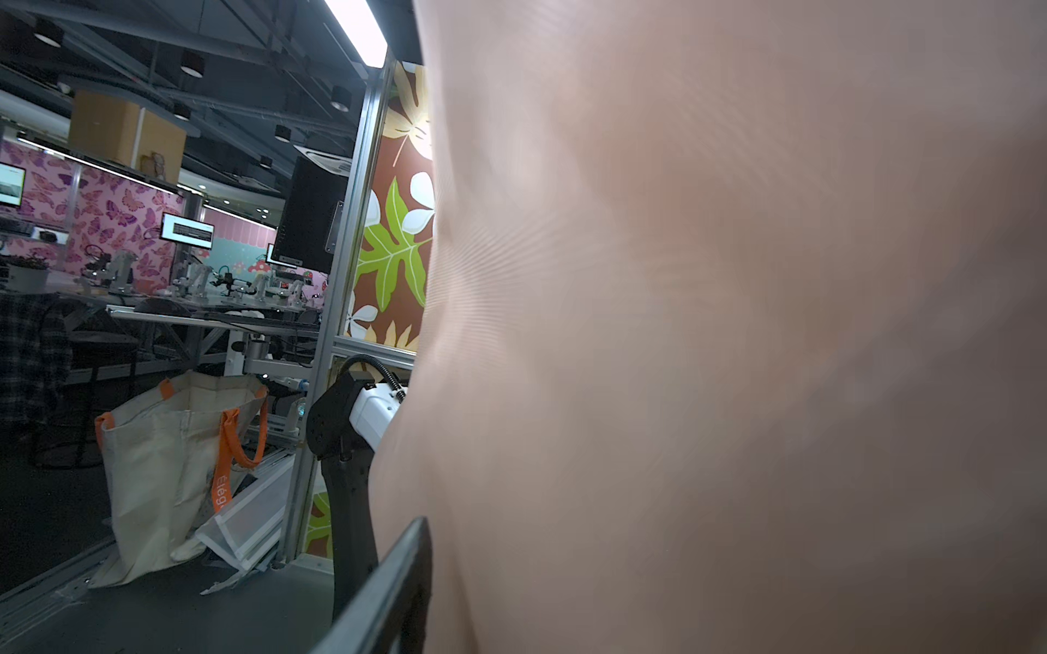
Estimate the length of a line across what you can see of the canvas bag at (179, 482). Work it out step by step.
True size ~ 33.8 cm
Endpoints: (178, 563), (182, 375)
Size in the image = sqrt((182 - 178)**2 + (563 - 375)**2) = 188 px
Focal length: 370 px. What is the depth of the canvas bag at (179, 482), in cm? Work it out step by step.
Distance from the camera = focal length * true size / size in the image = 370 * 33.8 / 188 = 66.5 cm
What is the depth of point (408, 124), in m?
0.700
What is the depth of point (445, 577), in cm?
9.6
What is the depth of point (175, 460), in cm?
61.6
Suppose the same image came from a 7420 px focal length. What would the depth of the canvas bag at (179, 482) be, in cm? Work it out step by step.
Distance from the camera = focal length * true size / size in the image = 7420 * 33.8 / 188 = 1334.0 cm
